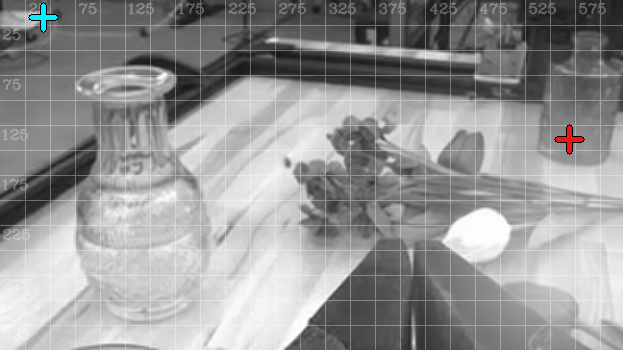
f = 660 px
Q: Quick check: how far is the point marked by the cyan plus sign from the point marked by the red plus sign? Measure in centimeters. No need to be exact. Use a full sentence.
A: A string stretched from the point marked by the cyan plus sign to the point marked by the red plus sign would measure 432 cm.
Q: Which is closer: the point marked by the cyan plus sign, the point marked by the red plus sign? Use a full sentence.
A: In the depth comparison of the point marked by the cyan plus sign and the point marked by the red plus sign, the closer one is the point marked by the red plus sign.
